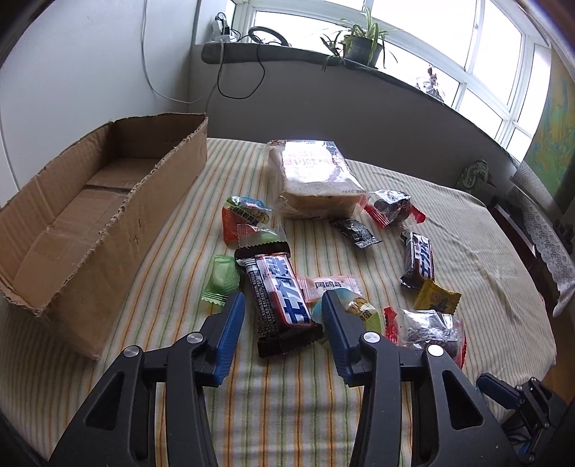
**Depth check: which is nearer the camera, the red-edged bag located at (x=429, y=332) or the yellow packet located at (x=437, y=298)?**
the red-edged bag

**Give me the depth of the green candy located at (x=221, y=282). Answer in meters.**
0.143 m

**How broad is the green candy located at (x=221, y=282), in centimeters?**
2.2 cm

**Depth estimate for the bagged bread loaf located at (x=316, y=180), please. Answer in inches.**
8.1 in

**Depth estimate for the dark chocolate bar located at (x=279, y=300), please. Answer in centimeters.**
12.5 cm

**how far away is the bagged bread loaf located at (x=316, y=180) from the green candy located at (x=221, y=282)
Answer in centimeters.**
12.9 cm

